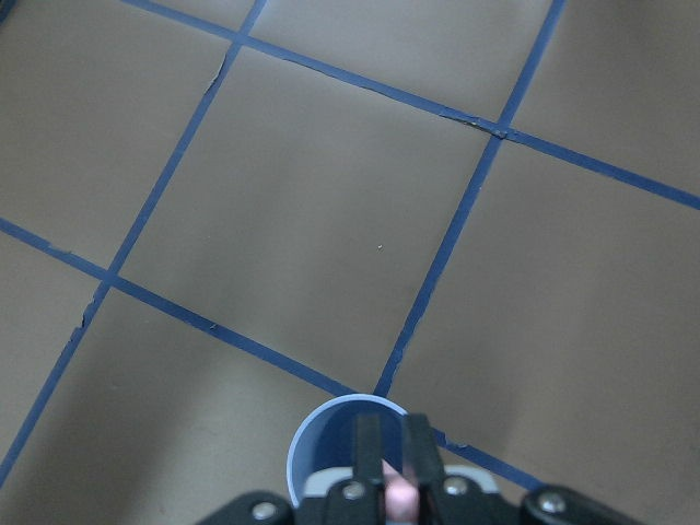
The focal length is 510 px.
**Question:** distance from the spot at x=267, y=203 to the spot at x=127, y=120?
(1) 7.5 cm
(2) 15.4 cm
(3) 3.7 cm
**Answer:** 2

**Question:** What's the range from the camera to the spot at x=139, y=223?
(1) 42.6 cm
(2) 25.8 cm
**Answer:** 1

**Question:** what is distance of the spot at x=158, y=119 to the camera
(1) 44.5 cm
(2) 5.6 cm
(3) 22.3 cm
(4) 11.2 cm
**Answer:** 1

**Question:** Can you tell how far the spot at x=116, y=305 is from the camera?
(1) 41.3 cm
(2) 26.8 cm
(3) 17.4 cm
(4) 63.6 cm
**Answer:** 1

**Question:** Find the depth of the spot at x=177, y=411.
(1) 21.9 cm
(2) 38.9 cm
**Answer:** 2

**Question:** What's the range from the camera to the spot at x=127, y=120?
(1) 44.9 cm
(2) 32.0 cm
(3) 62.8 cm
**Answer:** 1

